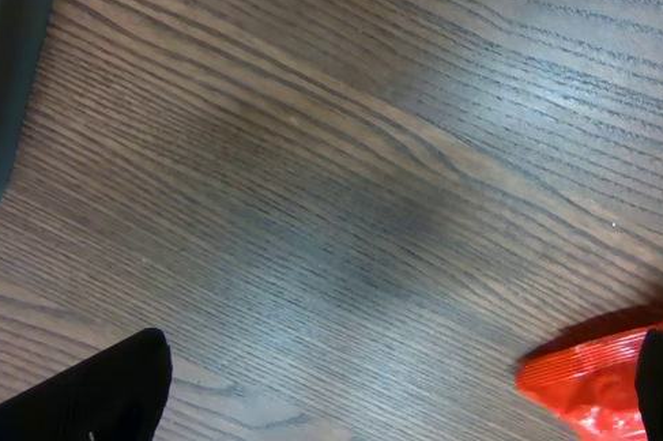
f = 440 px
* **left or right from the jaws to the slim red plastic packet:** right
* **forward gap from fingertips along the approach axis to the slim red plastic packet (cm):** 8.4
* **wrist image vertical delta from the gripper axis to the slim red plastic packet (cm; count up as positive):** -10.4
